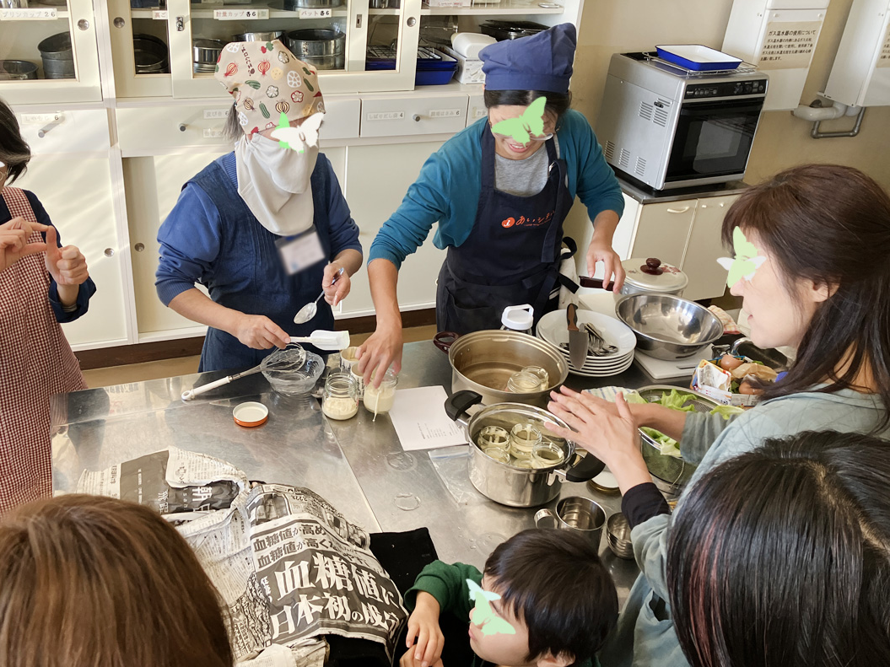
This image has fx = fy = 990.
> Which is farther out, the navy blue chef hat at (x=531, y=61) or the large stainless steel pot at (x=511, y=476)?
navy blue chef hat
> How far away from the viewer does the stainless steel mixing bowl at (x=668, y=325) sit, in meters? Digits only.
2.423
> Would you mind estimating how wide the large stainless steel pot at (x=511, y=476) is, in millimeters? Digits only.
198
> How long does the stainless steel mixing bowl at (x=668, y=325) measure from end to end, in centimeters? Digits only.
26.3
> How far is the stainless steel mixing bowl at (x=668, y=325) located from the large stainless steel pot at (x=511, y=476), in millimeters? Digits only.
785
